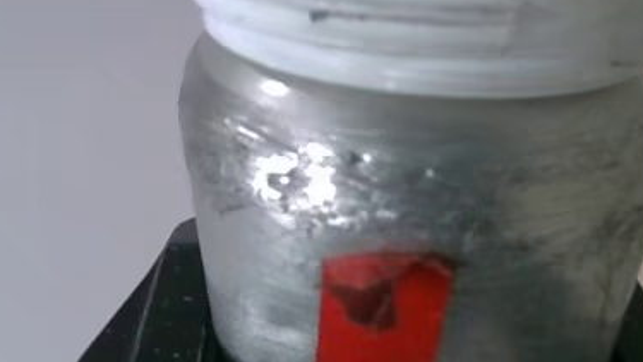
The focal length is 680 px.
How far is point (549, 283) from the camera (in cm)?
5.6
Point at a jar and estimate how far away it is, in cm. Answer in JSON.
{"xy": [420, 127], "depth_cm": 5.2}
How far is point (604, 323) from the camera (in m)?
0.06
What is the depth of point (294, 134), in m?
0.05
